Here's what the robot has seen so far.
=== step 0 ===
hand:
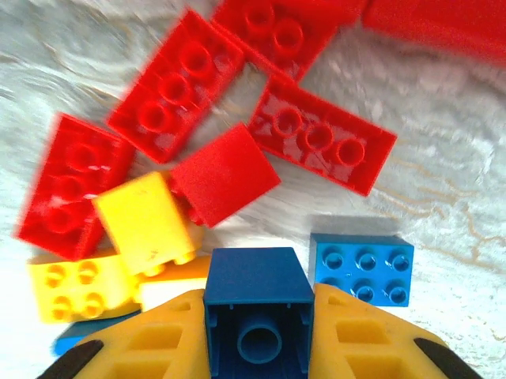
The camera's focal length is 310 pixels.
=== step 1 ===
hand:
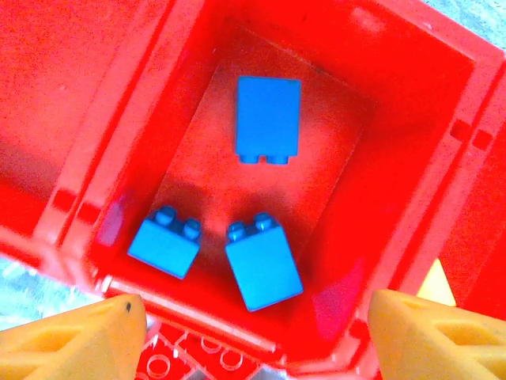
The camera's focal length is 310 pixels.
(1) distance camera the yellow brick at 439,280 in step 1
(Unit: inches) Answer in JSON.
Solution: {"result_in": 6.9}
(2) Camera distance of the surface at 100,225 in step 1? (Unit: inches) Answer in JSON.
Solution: {"result_in": 4.4}
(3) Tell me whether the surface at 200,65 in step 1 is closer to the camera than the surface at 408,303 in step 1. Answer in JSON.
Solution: {"result": false}
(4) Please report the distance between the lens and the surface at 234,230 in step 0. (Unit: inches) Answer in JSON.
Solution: {"result_in": 6.6}
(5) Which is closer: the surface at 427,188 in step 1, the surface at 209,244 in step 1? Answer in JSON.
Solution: {"result": "surface at 427,188 in step 1"}
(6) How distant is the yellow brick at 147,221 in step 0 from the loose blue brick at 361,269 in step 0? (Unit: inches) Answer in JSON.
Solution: {"result_in": 4.0}
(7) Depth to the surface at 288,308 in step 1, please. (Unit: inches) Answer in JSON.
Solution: {"result_in": 7.0}
